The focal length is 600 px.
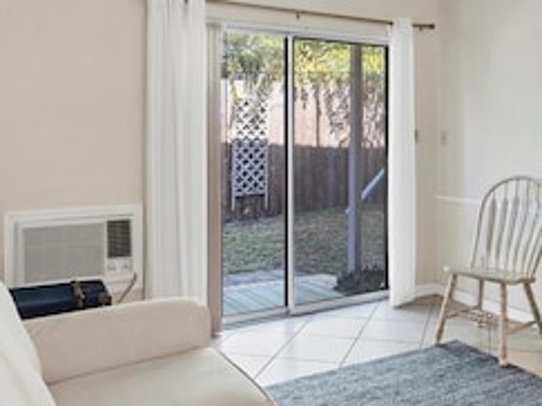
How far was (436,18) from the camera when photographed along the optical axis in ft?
15.0

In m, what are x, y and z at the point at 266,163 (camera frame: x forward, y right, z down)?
(4.28, 0.00, -0.30)

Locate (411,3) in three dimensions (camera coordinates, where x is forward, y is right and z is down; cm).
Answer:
(447, 113, -159)

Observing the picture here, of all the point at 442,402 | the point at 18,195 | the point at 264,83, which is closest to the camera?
the point at 442,402

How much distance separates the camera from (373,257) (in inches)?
189

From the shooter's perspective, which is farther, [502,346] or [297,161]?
[297,161]

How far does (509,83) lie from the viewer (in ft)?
12.9

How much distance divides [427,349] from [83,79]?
258 centimetres

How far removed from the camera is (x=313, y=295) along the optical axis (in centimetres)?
456

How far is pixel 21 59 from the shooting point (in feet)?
11.2

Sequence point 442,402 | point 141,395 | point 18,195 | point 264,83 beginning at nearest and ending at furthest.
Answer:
point 141,395 → point 442,402 → point 18,195 → point 264,83

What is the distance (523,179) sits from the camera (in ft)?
12.5

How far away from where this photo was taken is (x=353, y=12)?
4256mm

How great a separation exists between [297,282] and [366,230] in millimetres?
717

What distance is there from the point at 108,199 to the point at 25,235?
1.52ft

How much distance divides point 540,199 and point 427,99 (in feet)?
4.33

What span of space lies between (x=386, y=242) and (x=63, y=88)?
2.66 metres

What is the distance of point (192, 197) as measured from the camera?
12.4 feet

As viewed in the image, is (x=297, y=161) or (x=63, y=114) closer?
(x=63, y=114)

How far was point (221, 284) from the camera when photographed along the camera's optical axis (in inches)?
164

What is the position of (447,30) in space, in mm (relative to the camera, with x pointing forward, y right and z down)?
(4490, 1422, -1386)

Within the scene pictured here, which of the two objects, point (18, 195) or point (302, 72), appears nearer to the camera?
point (18, 195)

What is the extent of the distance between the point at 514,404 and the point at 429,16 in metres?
3.00
